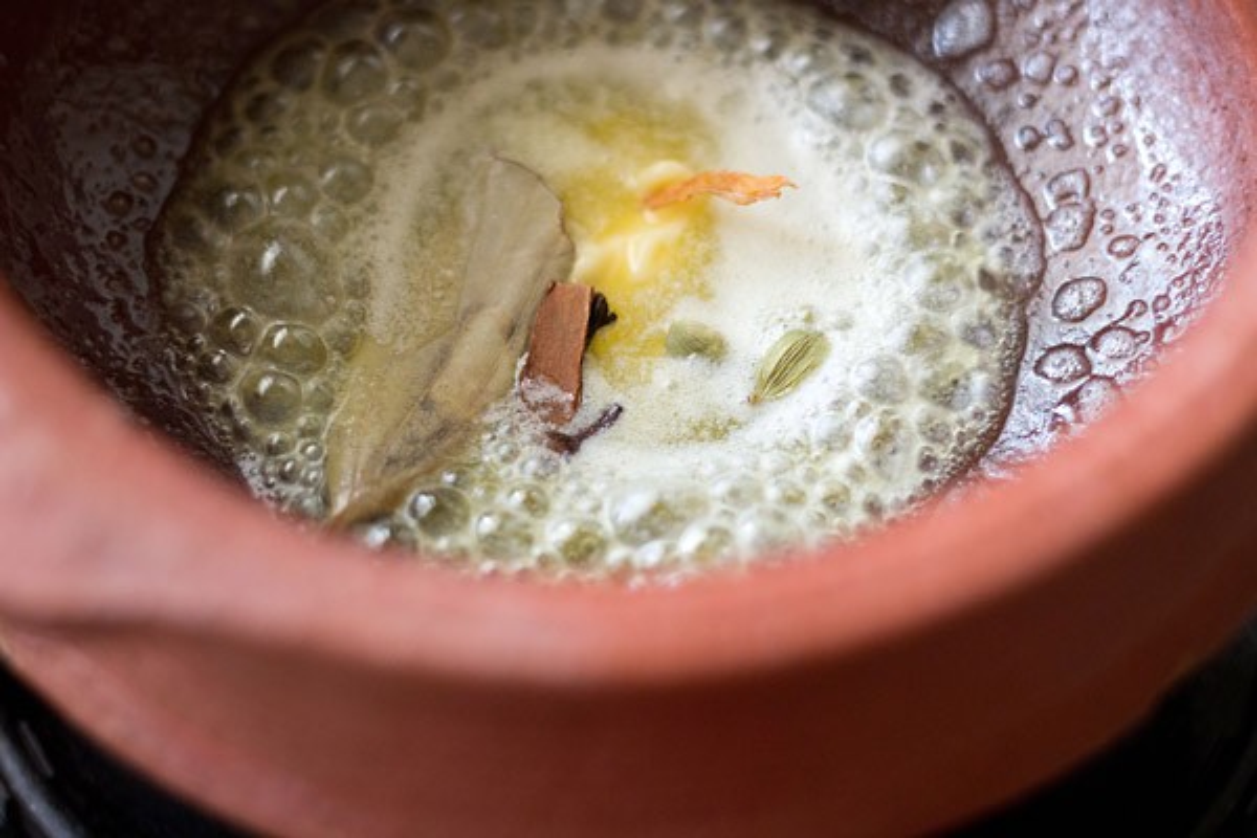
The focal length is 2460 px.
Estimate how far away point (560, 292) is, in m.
0.39
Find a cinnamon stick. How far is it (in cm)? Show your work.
Position in the image: (558, 353)
Edge pixels: (547, 424), (570, 283)
Size in the image = √((570 - 547)² + (424 - 283)²) = 143 px
Actual size ≈ 2.2 cm
Depth = focal length · actual size / size in the image = 2460 · 2.2 / 143 = 37.8 cm
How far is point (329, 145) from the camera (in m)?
0.41
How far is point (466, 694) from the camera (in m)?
0.29
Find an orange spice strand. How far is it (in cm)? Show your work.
Position in the image: (721, 187)
Edge pixels: (646, 197), (792, 183)
Size in the image = √((792 - 646)² + (197 - 183)²) = 147 px
Actual size ≈ 2.4 cm
Depth = focal length · actual size / size in the image = 2460 · 2.4 / 147 = 40.2 cm
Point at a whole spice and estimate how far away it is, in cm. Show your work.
Position in the image: (449, 355)
Edge pixels: (336, 522), (549, 191)
Size in the image = √((549 - 336)² + (522 - 191)²) = 394 px
Actual size ≈ 6.2 cm
Depth = focal length · actual size / size in the image = 2460 · 6.2 / 394 = 38.7 cm
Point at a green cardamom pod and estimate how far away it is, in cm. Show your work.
Position in the image: (788, 365)
Edge pixels: (751, 401), (820, 334)
Size in the image = √((820 - 751)² + (401 - 334)²) = 96 px
Actual size ≈ 1.5 cm
Depth = focal length · actual size / size in the image = 2460 · 1.5 / 96 = 38.4 cm
